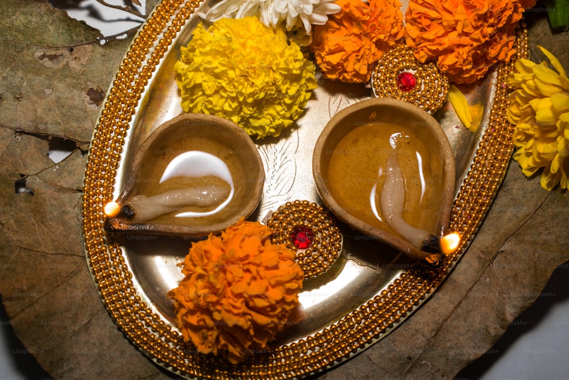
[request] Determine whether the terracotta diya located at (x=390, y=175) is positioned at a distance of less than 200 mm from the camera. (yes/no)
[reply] No
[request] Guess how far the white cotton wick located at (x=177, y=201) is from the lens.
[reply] Around 294 mm.
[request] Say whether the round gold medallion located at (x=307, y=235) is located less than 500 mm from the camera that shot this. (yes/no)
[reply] Yes
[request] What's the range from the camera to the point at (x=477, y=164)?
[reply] The point at (x=477, y=164) sits about 301 mm away.
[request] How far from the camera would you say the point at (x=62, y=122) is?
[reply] 305 mm or so.
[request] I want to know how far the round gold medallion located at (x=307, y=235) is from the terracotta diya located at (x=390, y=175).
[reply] Approximately 43 mm.
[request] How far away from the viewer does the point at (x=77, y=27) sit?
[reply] About 312 mm.
